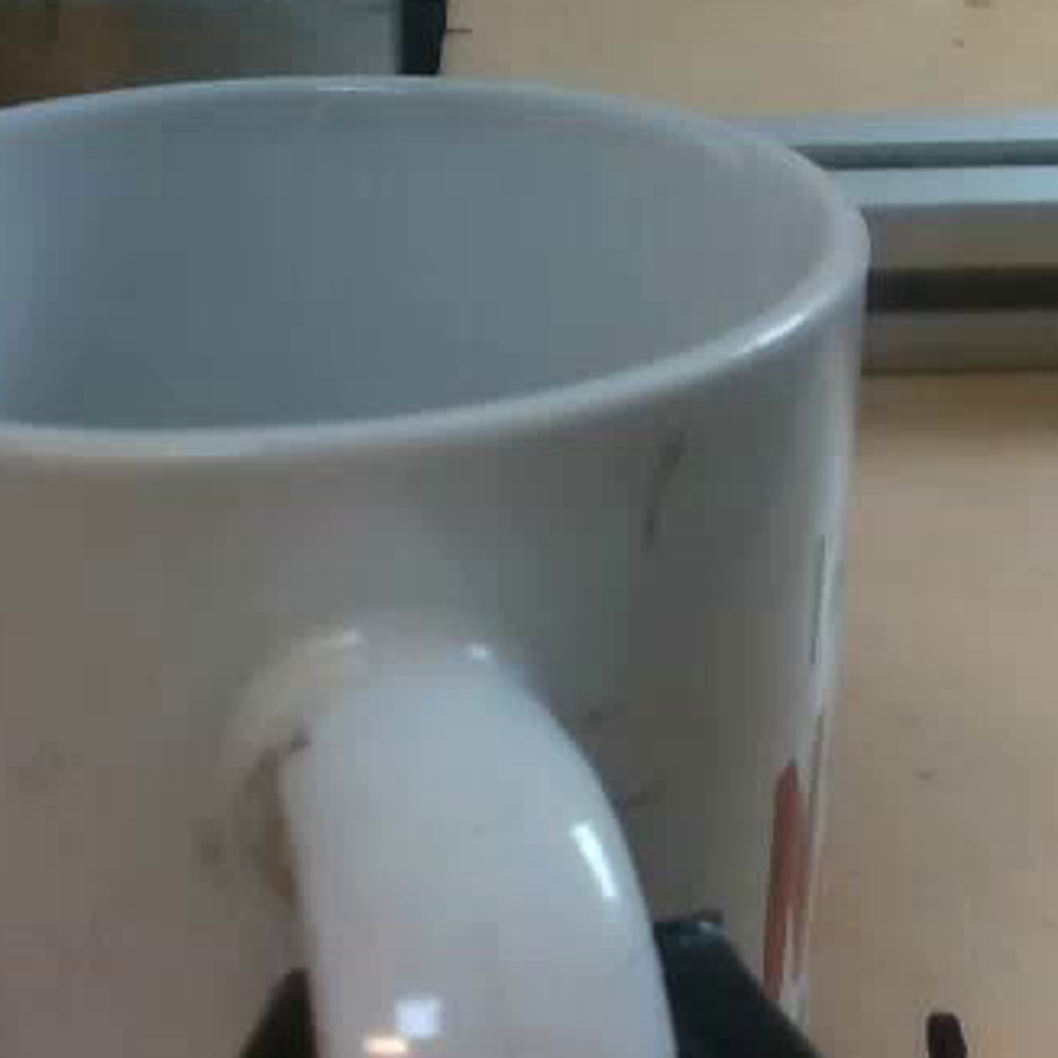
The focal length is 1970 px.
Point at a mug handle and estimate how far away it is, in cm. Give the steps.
Location: (480, 949)
Edge pixels: (319, 1057), (659, 975)
Size in the image = sqrt((659 - 319)**2 + (1057 - 975)**2) = 350 px
Physical size ~ 1.6 cm
Distance = focal length * physical size / size in the image = 1970 * 1.6 / 350 = 9.0 cm
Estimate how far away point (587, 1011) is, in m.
0.086
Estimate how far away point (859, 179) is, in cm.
29.7
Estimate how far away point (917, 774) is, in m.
0.245
